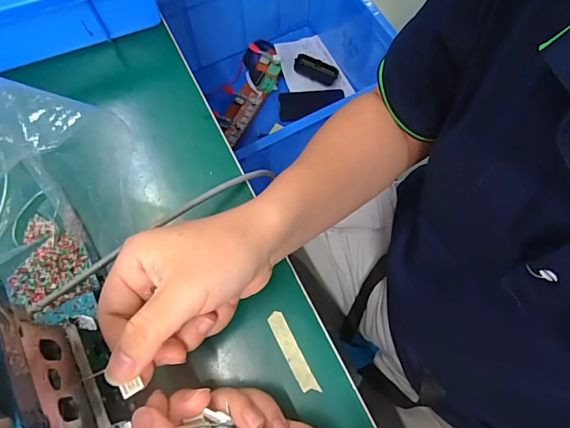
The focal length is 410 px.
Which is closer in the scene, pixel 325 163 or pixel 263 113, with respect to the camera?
pixel 325 163

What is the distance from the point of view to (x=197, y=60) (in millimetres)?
990

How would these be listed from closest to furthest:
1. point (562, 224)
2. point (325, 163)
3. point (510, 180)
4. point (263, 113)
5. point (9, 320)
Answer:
point (9, 320) < point (562, 224) < point (510, 180) < point (325, 163) < point (263, 113)

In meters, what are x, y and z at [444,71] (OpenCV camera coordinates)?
(0.117, -0.104, 0.293)

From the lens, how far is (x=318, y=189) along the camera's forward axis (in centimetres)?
31.7

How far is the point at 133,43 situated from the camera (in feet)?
1.367

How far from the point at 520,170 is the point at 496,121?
0.036 metres

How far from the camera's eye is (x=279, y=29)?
1046 millimetres

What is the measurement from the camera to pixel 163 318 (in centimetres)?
23.1

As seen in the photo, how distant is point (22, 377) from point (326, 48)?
103.1 cm

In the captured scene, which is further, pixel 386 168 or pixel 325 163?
pixel 386 168

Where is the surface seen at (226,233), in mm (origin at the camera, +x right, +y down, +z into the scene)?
(-36, 12, 259)

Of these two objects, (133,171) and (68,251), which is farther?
(133,171)

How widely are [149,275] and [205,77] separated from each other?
88.1cm

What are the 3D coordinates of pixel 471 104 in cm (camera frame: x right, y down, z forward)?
(12.9, -7.6, 27.8)

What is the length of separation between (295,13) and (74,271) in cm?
92.8

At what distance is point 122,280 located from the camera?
0.820ft

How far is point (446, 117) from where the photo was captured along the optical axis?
0.313 metres

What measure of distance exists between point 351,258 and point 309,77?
614 millimetres

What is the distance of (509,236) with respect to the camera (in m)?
0.261

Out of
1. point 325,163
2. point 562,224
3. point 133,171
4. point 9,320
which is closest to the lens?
point 9,320

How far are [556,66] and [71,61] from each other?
0.412 m

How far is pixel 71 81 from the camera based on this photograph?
0.404m
